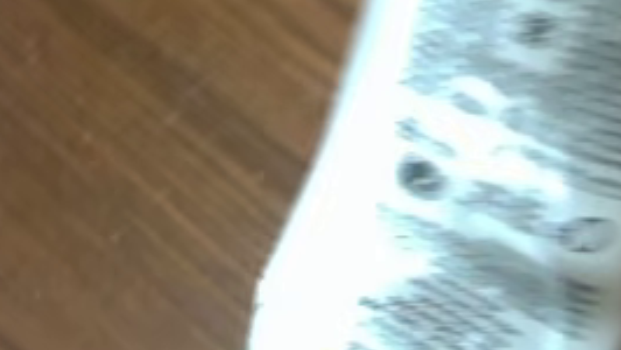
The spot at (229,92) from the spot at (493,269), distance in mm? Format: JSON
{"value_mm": 82}

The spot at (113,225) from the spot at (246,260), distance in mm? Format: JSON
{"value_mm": 42}

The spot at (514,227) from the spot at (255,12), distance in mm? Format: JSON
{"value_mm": 81}

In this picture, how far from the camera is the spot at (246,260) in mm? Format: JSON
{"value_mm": 184}

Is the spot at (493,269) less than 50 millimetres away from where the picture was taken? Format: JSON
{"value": false}

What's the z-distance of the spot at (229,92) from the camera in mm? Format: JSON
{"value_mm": 178}

